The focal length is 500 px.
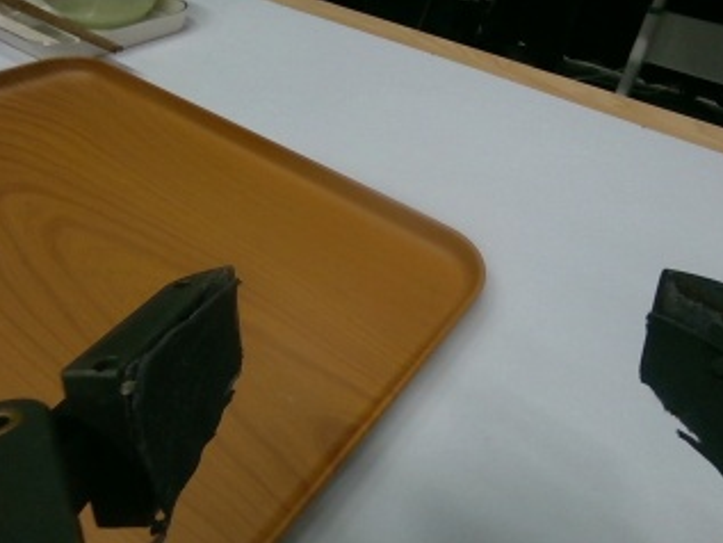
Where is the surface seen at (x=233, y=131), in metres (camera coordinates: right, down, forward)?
(-0.083, -0.092, 0.330)

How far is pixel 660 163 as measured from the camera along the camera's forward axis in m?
0.34

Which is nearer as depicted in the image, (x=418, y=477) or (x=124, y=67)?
(x=418, y=477)

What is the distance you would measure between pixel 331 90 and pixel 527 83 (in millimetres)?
199

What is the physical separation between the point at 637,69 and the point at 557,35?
1.064ft

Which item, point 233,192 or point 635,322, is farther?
point 233,192

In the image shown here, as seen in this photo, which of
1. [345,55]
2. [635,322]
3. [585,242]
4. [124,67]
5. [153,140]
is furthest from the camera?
[345,55]

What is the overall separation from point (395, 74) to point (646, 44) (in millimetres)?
1378

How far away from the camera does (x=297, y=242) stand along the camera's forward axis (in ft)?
0.87

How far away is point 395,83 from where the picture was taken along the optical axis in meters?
0.42

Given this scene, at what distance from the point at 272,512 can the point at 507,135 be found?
296 millimetres

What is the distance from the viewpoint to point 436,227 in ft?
0.86

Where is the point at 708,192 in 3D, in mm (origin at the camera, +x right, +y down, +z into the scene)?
(233, -53, 317)

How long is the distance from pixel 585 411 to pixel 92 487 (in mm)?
187

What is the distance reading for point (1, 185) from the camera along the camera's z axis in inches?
11.40

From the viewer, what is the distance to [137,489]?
2.63 inches

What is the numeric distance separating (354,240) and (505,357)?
0.326ft

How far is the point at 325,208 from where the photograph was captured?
11.20 inches

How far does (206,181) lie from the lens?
0.983 ft

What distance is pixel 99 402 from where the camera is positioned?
0.206 ft

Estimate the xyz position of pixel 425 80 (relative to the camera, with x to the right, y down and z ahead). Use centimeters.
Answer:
(5.5, -16.3, 42.1)

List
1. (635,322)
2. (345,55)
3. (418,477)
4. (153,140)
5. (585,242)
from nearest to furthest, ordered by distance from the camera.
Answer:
(418,477) → (635,322) → (585,242) → (153,140) → (345,55)

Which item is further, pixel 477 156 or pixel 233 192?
pixel 477 156
